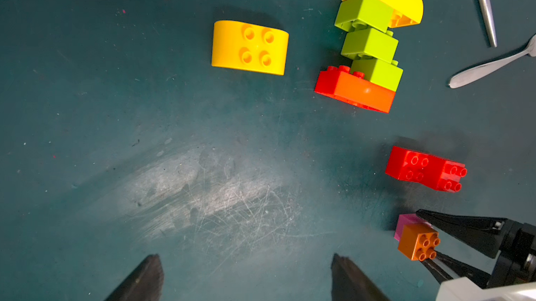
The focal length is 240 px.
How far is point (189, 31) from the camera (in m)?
0.185
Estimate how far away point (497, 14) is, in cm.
27.5
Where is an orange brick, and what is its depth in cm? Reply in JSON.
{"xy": [420, 240], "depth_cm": 26.1}
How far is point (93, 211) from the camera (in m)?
0.194
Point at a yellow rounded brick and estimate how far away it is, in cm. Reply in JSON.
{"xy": [249, 46], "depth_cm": 18.2}
